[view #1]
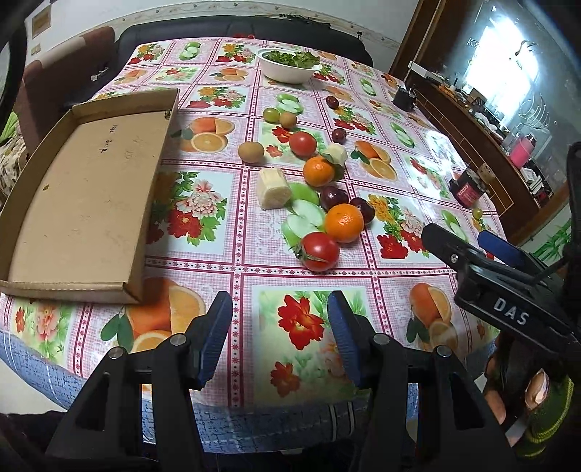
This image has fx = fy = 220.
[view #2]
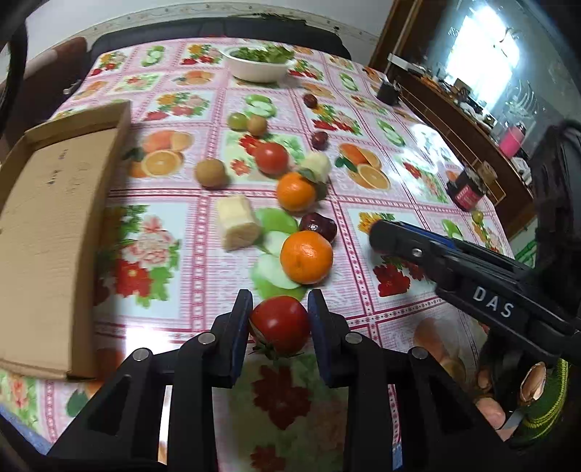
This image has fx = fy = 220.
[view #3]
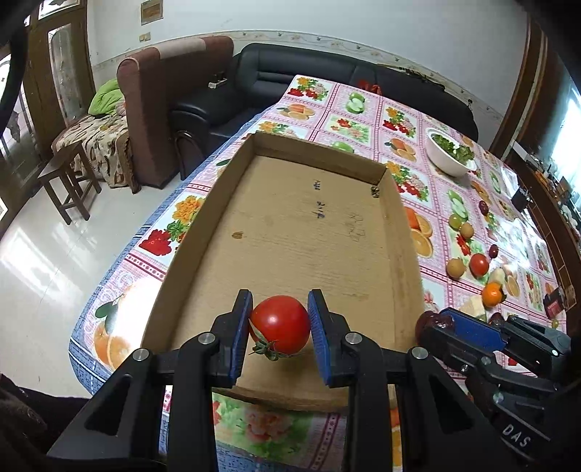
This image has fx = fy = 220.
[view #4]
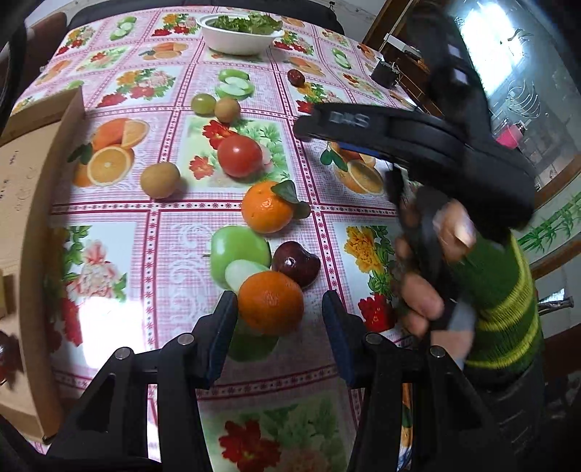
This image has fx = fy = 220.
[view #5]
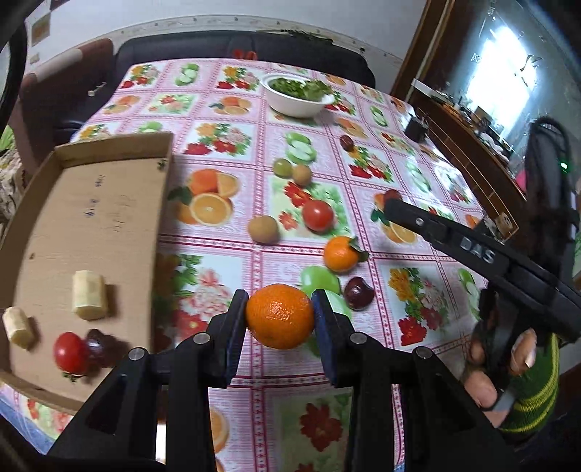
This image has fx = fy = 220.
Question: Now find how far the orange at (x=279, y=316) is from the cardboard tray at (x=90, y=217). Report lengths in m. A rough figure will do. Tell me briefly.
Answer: ~0.23 meters

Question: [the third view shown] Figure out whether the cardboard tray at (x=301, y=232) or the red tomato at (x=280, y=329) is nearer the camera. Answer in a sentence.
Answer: The red tomato is closest.

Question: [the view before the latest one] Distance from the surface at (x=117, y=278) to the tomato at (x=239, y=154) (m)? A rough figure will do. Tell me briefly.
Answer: Estimated: 0.12 meters.

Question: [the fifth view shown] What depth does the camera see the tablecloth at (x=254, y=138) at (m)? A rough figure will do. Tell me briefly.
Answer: Somewhere near 0.32 meters.

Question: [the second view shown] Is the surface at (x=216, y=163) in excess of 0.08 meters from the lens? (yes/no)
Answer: yes

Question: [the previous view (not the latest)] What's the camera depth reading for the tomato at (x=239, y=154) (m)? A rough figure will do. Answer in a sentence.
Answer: The depth is 0.15 meters.

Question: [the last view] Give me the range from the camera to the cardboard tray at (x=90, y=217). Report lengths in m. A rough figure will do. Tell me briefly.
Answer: 0.18 meters or so.

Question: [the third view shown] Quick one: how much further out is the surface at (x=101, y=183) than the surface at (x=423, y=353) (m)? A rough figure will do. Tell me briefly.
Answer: Around 1.32 meters, I think.

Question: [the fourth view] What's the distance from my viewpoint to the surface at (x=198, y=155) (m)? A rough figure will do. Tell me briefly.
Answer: Looks like 0.17 meters.

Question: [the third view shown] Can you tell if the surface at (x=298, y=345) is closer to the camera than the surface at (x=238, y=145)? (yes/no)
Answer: yes

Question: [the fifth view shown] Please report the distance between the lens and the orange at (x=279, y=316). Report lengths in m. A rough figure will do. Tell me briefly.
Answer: Roughly 0.10 meters.

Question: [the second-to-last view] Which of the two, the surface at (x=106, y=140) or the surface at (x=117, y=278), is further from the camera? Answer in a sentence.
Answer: The surface at (x=106, y=140) is the farther one.

